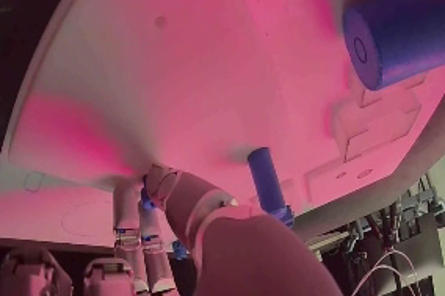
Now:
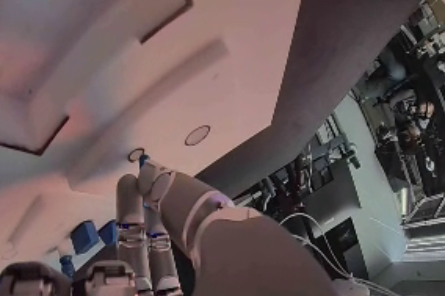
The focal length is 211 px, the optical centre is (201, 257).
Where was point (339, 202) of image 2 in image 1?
[423, 257]
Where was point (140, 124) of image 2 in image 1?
[354, 160]
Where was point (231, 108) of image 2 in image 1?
[381, 161]
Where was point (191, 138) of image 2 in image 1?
[360, 173]
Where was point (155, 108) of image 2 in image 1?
[363, 156]
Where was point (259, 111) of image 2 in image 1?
[390, 165]
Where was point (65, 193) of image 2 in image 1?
[300, 181]
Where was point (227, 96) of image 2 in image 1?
[384, 155]
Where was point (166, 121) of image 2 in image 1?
[361, 162]
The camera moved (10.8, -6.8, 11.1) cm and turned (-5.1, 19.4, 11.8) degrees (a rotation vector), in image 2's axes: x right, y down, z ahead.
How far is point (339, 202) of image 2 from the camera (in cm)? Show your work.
In image 1: (423, 257)
Lens distortion: too large to triangulate
Depth ≈ 132.0 cm
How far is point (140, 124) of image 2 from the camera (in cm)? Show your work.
In image 1: (354, 160)
Lens distortion: too large to triangulate
Depth ≈ 10.3 cm
